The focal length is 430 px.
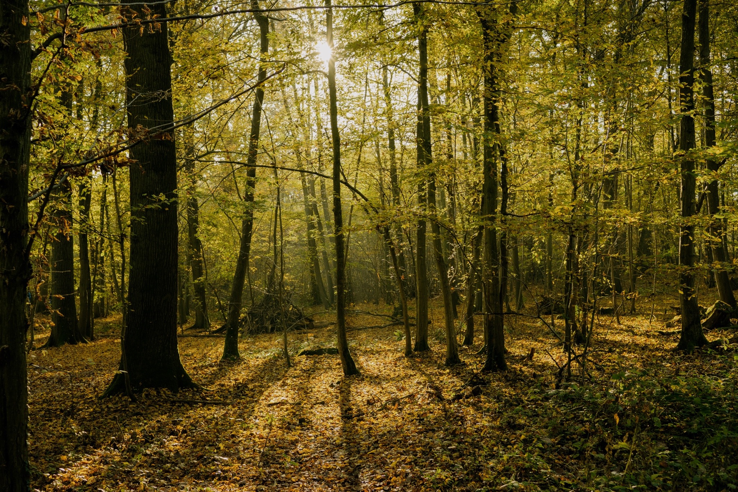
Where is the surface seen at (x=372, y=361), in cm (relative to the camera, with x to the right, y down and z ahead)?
(9, 305, 1123)

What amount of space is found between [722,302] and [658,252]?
196 inches

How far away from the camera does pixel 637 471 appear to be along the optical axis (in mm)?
3678

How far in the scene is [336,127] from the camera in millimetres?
9211

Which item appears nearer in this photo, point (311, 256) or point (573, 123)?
point (573, 123)

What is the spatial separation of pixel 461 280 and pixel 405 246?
8115mm

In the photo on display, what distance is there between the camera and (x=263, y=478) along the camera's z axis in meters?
4.60

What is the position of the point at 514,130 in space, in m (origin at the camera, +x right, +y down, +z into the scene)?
(2.84, -2.25, 8.32)

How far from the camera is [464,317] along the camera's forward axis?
1234 centimetres

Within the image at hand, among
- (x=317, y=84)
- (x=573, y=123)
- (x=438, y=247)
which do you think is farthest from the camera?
(x=317, y=84)

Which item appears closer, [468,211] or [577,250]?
[577,250]

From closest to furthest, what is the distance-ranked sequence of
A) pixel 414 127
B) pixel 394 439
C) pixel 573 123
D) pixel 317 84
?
pixel 394 439, pixel 573 123, pixel 414 127, pixel 317 84

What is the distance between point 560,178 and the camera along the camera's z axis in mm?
8461

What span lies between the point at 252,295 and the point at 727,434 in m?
12.1

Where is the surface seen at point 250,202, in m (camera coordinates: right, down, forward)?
(-2.72, -1.01, 9.78)

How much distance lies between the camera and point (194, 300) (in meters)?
18.0

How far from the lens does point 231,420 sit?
646cm

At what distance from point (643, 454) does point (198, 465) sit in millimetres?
4561

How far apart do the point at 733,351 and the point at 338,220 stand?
26.5 feet

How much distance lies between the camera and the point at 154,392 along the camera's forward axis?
668cm

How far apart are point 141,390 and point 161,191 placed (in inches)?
126

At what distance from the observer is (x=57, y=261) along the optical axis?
35.7 ft

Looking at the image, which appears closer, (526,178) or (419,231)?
(526,178)
